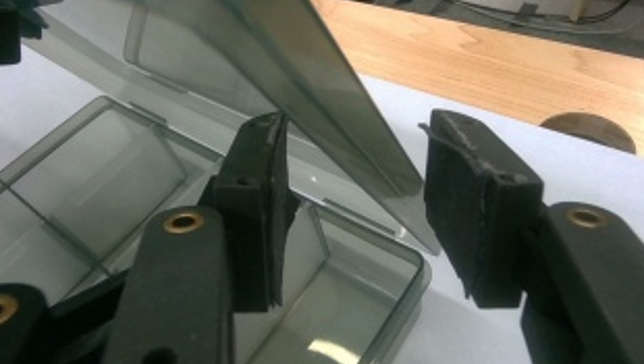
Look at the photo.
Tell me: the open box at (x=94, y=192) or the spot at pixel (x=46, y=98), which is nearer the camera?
the open box at (x=94, y=192)
